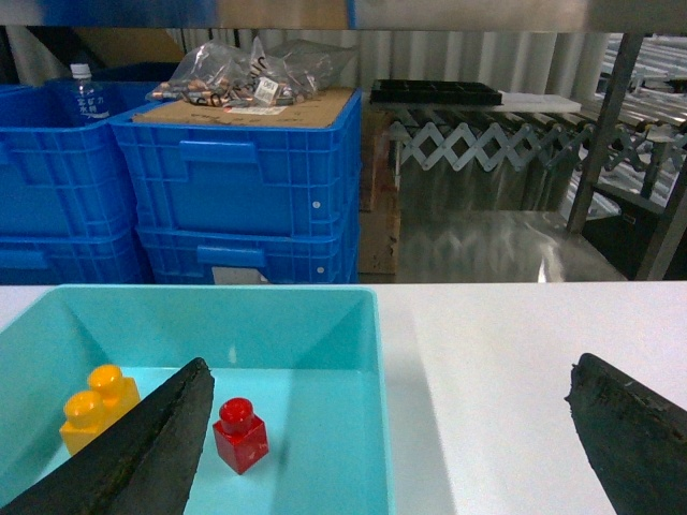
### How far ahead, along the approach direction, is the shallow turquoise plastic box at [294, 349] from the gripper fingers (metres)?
Roughly 0.262 metres ahead of the tips.

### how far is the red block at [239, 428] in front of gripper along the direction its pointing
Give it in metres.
Estimated 0.150 metres.

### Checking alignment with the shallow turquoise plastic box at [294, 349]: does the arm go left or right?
Easy: left.

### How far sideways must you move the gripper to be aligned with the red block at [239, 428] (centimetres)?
I'd say 9.7 centimetres to the left.

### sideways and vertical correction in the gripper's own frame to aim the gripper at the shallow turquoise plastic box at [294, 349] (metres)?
It's 0.069 metres to the left and 0.222 metres down in the gripper's frame.

